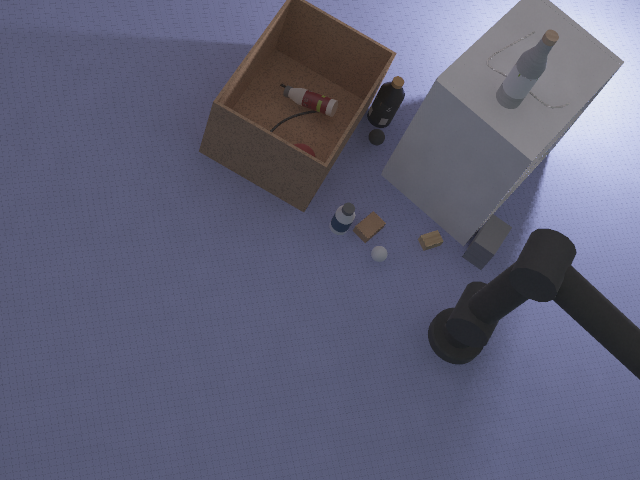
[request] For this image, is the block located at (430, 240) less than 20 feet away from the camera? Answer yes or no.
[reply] yes
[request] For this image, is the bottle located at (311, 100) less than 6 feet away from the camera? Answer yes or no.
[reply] no
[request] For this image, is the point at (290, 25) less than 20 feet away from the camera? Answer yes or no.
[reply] yes
